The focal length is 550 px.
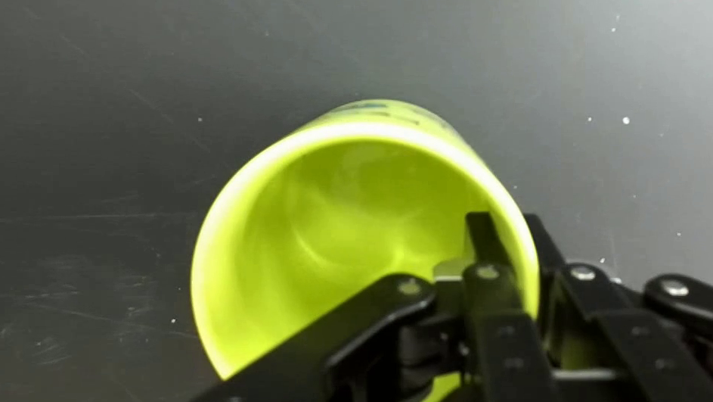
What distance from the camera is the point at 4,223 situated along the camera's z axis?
9.73 inches

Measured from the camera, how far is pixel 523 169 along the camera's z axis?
0.225m

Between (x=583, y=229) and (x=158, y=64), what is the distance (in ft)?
0.613

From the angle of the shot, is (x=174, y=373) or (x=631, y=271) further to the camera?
(x=174, y=373)

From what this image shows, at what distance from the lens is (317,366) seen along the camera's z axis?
9.7 cm

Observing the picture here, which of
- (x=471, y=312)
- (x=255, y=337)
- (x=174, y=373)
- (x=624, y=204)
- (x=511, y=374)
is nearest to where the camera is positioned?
(x=511, y=374)

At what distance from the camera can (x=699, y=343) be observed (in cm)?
11.1

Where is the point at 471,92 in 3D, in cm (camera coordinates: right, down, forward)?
(4.6, -4.4, 22.0)

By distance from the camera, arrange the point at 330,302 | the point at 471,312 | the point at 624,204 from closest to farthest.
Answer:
the point at 471,312 < the point at 330,302 < the point at 624,204

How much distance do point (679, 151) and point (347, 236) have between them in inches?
5.56

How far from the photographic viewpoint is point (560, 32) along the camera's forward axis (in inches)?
8.33

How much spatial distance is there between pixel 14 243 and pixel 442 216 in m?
0.181

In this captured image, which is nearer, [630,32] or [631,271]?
[630,32]

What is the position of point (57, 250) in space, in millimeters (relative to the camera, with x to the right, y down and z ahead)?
(-126, 21, 248)

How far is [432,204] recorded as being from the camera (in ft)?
0.706

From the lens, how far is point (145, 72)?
228 mm

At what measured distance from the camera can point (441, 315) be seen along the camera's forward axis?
0.393 feet

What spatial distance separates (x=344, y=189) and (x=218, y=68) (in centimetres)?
7.0

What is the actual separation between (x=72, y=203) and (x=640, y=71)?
23.9 cm

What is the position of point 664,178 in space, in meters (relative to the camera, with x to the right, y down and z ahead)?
(0.129, -0.009, 0.222)

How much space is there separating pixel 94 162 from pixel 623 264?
0.744 ft

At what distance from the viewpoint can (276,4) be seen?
0.218 metres

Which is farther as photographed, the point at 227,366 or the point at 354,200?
the point at 354,200
